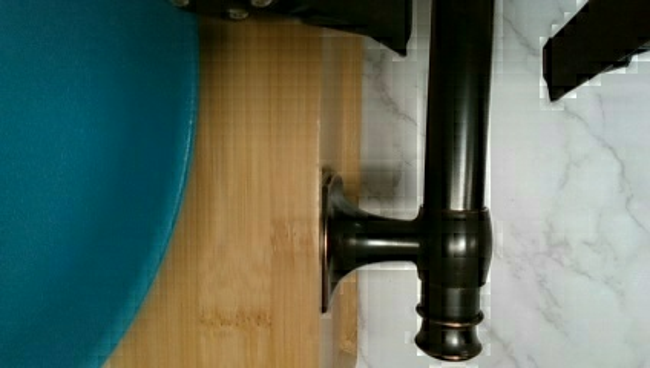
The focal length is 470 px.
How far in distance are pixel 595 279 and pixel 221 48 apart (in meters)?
0.22

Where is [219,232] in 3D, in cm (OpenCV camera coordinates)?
(-3.3, 1.6, 13.9)

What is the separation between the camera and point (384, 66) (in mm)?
251

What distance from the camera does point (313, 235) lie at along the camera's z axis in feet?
0.44

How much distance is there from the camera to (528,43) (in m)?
0.24

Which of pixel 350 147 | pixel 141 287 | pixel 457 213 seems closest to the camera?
pixel 141 287

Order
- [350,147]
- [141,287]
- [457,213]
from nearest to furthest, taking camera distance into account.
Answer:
[141,287] < [457,213] < [350,147]

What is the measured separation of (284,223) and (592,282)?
19.3cm

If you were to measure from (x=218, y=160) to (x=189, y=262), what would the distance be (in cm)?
3.3

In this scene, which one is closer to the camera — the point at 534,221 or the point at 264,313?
the point at 264,313

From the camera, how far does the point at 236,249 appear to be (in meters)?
0.14

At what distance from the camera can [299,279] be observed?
138 mm

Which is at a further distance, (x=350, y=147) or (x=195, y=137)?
(x=350, y=147)

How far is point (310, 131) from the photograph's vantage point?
0.432 ft

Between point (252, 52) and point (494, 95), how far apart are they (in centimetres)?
15.6

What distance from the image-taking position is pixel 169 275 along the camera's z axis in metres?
0.14

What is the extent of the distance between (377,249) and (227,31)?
3.55 inches

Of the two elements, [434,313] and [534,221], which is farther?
[534,221]

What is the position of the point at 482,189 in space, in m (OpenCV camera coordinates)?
(0.054, 0.004, 0.171)

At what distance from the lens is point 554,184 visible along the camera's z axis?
24.6 centimetres

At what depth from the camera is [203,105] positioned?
0.444ft

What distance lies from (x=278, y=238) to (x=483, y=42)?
0.316 ft

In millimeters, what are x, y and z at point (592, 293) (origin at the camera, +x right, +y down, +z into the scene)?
(137, 60, 250)
